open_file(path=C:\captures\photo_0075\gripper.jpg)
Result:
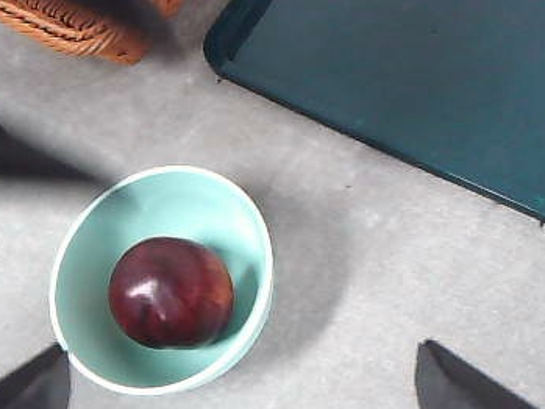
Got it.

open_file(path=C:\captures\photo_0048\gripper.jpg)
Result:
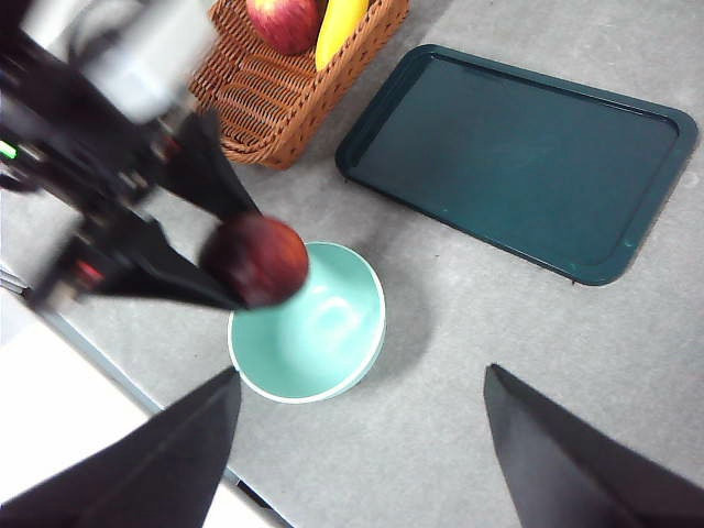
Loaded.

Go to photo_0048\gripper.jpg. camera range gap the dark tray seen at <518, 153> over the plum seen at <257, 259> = 15.5 cm
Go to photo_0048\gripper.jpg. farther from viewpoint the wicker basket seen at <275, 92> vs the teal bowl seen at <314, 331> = the wicker basket
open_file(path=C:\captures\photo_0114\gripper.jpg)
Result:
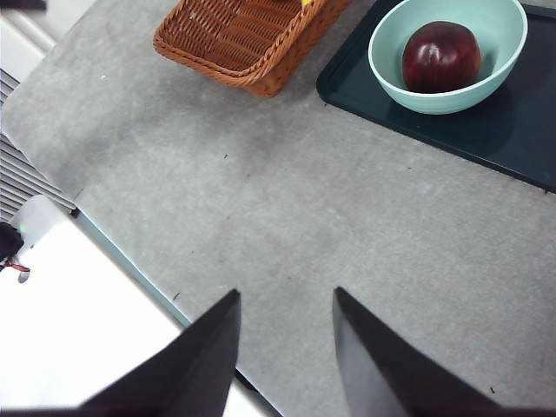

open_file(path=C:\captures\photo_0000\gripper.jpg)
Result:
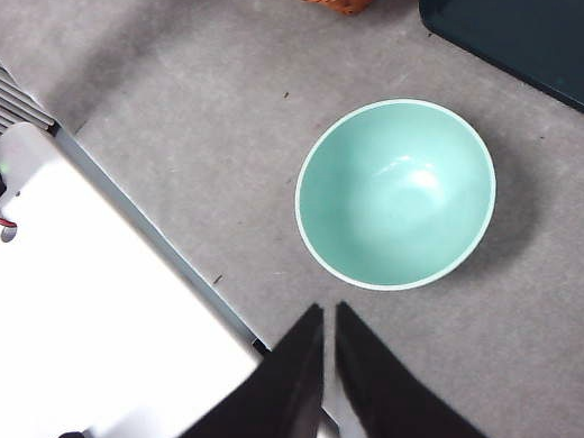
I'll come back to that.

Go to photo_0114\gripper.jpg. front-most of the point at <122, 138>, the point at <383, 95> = the point at <383, 95>
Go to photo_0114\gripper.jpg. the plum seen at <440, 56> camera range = 31.6 cm
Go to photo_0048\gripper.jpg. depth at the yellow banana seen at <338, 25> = 47.0 cm
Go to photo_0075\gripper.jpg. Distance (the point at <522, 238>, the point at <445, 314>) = 5.6 cm
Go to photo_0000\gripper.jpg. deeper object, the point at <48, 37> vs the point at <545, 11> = the point at <48, 37>
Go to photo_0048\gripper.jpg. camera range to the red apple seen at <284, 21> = 49.2 cm
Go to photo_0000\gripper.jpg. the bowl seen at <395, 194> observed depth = 34.9 cm
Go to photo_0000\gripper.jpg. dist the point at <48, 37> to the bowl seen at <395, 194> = 42.8 cm
